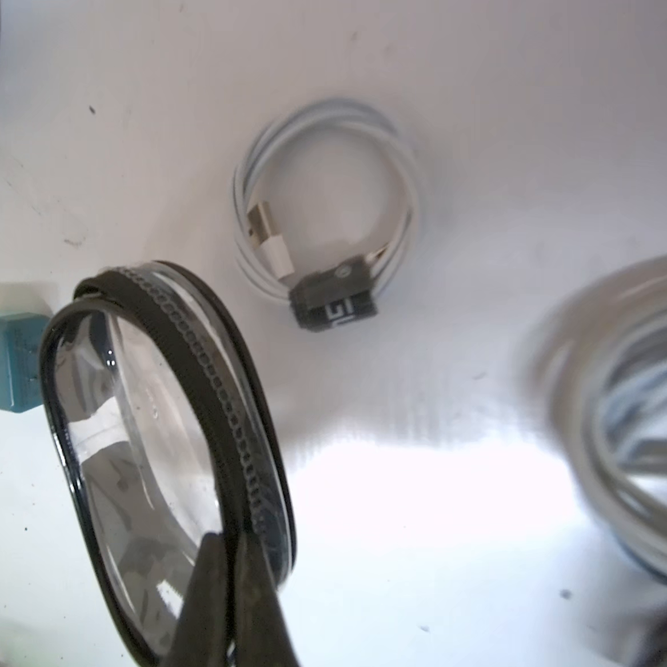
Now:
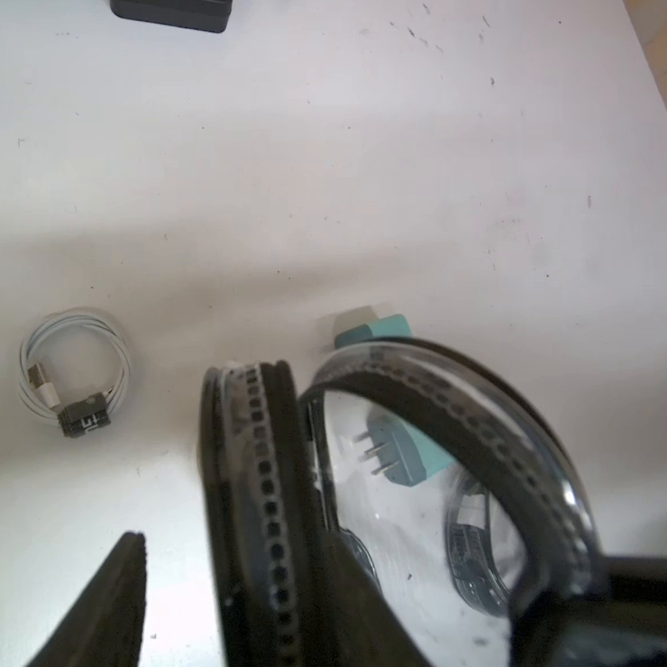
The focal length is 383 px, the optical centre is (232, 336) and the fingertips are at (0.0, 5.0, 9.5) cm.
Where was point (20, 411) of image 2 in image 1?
[240, 279]
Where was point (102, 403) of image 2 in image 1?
[363, 278]
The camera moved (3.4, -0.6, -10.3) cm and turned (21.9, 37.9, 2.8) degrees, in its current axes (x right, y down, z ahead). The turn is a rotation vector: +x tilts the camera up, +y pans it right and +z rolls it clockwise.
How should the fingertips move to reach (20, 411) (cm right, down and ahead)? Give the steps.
Same point in image 1: (240, 279)
Lens distortion: small
Corrected for the turn = (240, 279) rotated by (-21.9, -37.9, -2.8) degrees = (-60, 446)
Parallax in x = -60 - 20 = -80 px
Pixels from centre = -60 - 232 = -292 px
Depth = (focal length · move right - pixels from centre · move ahead) / parallax = (383 · 3.4 - (-292) · (-10.3)) / (-80) = (1302.2 - 3007.6) / (-80) = -1705.4 / (-80) = 21.3 cm
Right of the camera ≈ -11.7 cm
Down from the camera ≈ 3.9 cm
Offset = (right, down, depth) - fingertips = (-11.7, 3.9, 21.3) - (0.0, 5.0, 9.5) = (-11.7, -1.1, 11.8) cm
Would the fingertips close on that exact spot? no
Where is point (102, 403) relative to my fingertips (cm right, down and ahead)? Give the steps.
Same point in image 1: (363, 278)
Lens distortion: small, but non-square pixels can throw off triangulation
Depth ≈ 21.4 cm
Right of the camera ≈ -7.2 cm
Down from the camera ≈ 3.5 cm
Offset = (right, down, depth) - fingertips = (-7.2, 3.5, 21.4) - (0.0, 5.0, 9.5) = (-7.2, -1.5, 11.9) cm
Would the fingertips close on that exact spot? no
